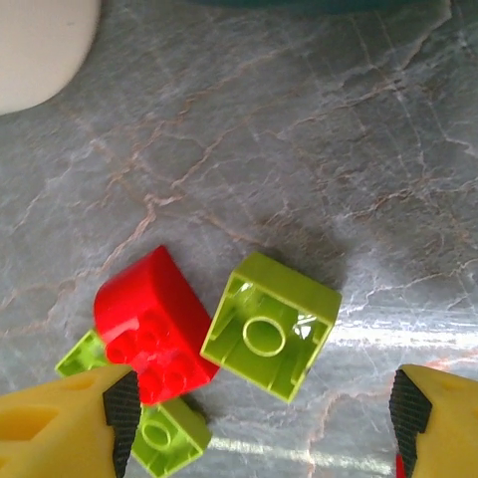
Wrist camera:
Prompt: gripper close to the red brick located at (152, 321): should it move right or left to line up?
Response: left

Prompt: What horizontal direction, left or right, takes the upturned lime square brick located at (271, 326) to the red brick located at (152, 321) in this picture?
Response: left

